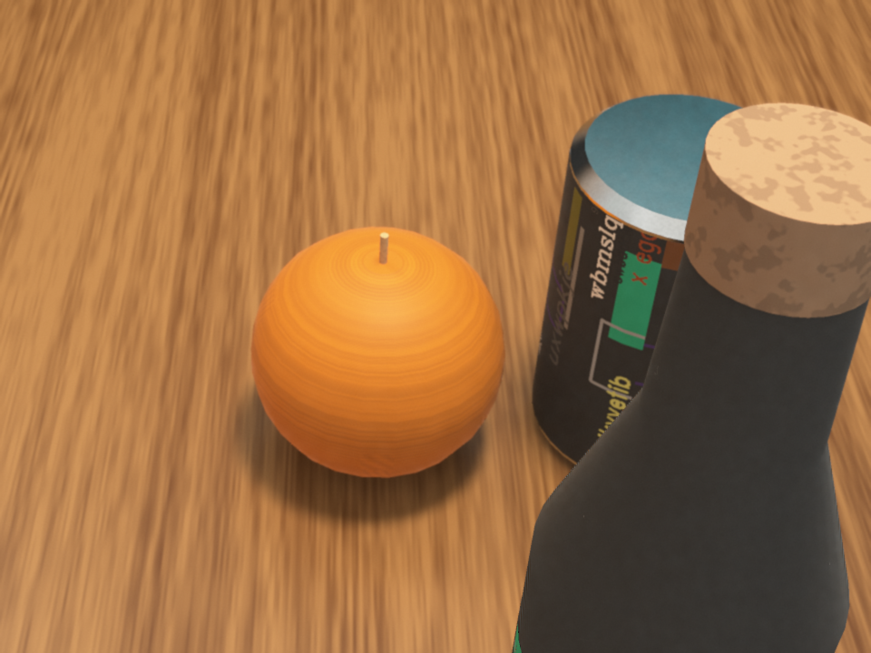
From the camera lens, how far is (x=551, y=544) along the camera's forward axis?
0.843 ft

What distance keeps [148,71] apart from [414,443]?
11.18 inches

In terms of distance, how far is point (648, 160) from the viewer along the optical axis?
1.350 ft

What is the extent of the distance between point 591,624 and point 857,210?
0.300ft

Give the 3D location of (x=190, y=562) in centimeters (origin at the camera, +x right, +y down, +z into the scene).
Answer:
(-7.5, 7.2, 42.9)

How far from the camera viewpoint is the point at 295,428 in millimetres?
427

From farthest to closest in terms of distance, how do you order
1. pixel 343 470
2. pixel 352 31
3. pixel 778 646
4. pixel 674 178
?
pixel 352 31 > pixel 343 470 > pixel 674 178 > pixel 778 646

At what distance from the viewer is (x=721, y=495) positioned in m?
0.228

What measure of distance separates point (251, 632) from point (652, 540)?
20.5cm

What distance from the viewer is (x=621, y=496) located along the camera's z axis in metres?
0.239

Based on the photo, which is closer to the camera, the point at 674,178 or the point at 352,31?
the point at 674,178

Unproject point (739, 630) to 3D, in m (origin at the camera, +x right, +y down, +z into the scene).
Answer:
(0.051, 0.051, 0.237)

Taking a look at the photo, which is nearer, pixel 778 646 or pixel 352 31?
pixel 778 646

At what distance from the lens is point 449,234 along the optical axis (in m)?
0.557

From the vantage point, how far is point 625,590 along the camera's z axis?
0.241 metres

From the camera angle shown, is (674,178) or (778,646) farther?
(674,178)

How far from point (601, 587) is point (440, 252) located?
0.678 feet

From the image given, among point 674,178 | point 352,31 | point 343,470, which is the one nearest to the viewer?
point 674,178

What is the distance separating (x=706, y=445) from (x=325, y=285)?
0.213 metres

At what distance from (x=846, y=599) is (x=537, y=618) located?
0.185ft

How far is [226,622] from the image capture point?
41.4 cm

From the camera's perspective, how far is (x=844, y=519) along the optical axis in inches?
18.09

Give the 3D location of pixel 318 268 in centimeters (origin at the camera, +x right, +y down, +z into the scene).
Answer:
(-3.5, -1.7, 42.6)
